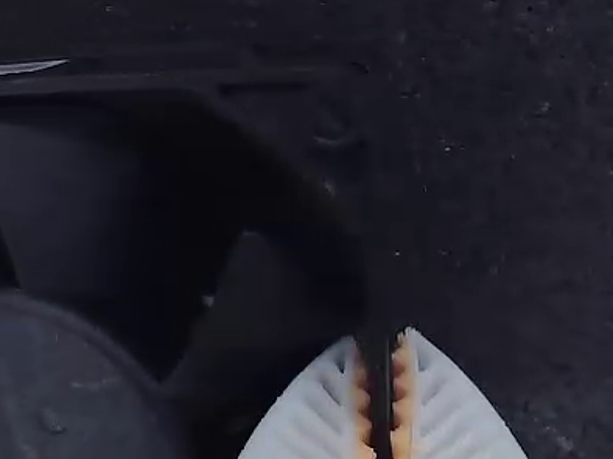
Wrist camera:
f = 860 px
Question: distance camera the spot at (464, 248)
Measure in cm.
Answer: 11.9 cm, roughly.

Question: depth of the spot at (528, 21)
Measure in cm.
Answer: The camera is 11.0 cm from the spot at (528, 21).

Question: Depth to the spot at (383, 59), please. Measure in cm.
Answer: 11.4 cm or so.

